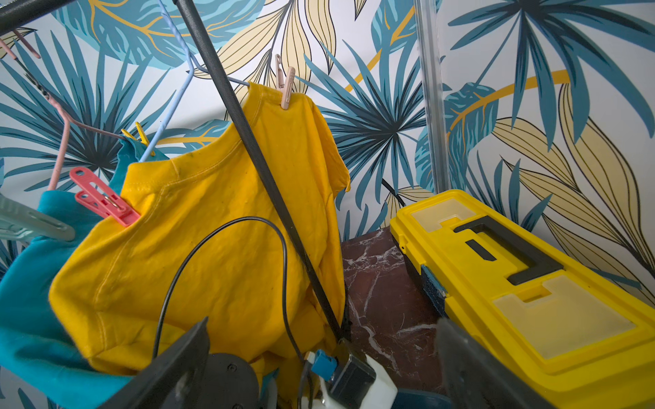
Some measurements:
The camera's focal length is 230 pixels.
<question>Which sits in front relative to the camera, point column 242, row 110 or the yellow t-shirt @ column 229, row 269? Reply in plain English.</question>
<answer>It looks like the yellow t-shirt @ column 229, row 269 is nearer.</answer>
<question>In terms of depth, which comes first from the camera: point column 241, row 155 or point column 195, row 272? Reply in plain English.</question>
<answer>That's point column 195, row 272.</answer>
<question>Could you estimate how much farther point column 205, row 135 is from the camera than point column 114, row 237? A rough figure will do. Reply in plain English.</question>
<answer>Roughly 455 mm.</answer>
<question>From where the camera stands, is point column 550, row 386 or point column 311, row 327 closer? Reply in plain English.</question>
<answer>It looks like point column 550, row 386 is nearer.</answer>
